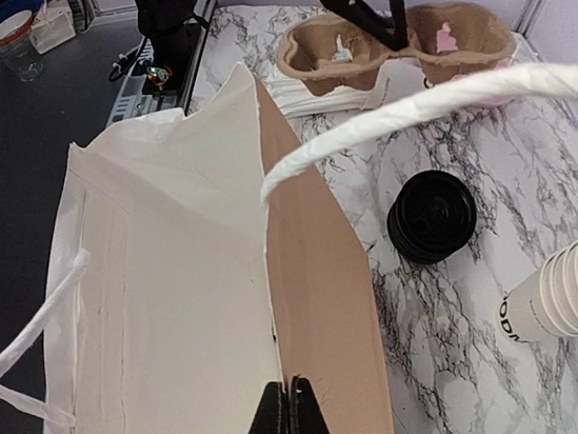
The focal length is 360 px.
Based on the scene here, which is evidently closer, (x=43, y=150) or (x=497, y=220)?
(x=497, y=220)

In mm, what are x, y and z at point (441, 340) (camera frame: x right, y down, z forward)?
(171, 138, 366)

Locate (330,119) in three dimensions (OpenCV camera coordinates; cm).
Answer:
(5.9, -14.0, 50.9)

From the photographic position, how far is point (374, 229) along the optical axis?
0.428 m

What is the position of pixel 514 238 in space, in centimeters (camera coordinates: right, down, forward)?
(30.2, 2.9, 42.4)

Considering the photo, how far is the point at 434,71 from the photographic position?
0.271 metres

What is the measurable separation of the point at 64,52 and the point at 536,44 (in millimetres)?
1062

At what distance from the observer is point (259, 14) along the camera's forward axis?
64.4 cm

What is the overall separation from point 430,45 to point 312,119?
22.6 cm

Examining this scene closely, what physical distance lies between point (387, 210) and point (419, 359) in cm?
18.4

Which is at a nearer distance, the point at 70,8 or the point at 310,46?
the point at 310,46

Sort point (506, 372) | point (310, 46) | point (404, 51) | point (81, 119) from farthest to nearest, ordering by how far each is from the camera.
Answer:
point (81, 119)
point (506, 372)
point (310, 46)
point (404, 51)

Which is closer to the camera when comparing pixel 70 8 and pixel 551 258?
pixel 551 258

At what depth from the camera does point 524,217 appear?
17.24 inches

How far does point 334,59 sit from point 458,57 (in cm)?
11.3

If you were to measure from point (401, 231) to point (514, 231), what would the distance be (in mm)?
202

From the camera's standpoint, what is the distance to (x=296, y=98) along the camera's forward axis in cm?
51.6

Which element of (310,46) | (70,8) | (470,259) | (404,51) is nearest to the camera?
(404,51)

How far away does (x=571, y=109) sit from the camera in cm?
55.2

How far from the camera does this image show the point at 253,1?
0.687m

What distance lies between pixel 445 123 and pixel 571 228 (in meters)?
0.255

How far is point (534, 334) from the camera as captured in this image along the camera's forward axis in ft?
1.000

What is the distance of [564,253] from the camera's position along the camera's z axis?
10.35 inches
